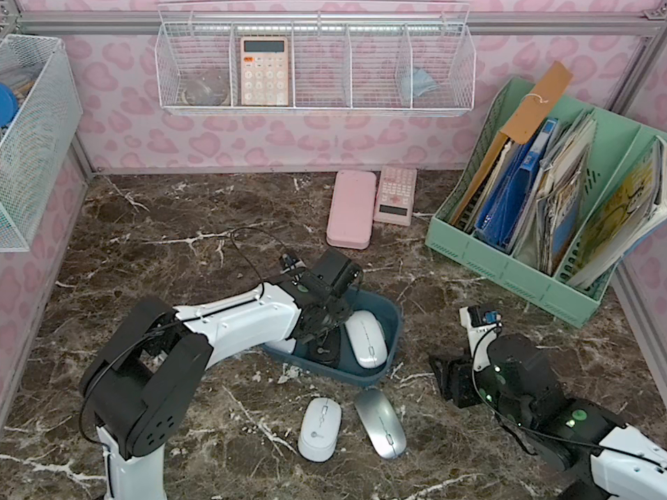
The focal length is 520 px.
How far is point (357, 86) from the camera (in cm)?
114.3
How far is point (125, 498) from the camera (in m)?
0.58
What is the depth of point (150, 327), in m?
0.51
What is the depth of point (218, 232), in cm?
111.8
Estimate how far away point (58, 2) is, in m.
0.96
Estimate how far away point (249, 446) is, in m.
0.84
